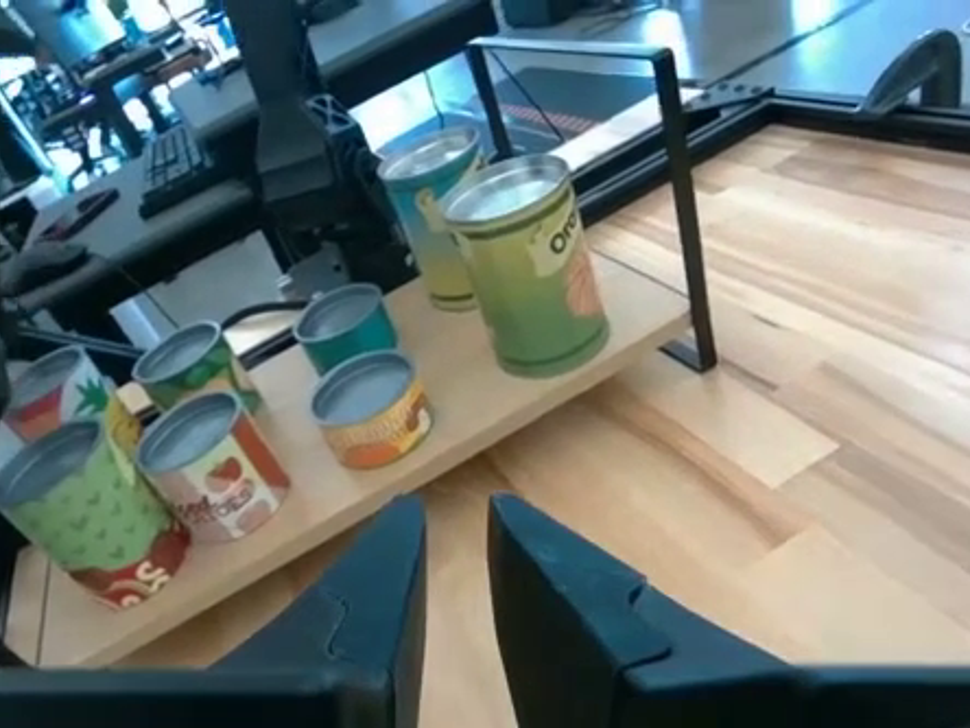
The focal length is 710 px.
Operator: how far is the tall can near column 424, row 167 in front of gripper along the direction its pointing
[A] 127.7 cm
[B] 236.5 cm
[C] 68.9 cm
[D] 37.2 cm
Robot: [D]
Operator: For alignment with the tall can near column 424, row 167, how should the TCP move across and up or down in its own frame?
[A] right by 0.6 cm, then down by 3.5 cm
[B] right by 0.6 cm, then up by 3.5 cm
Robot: [B]
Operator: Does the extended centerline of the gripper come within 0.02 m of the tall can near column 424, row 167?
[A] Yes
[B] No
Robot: [B]
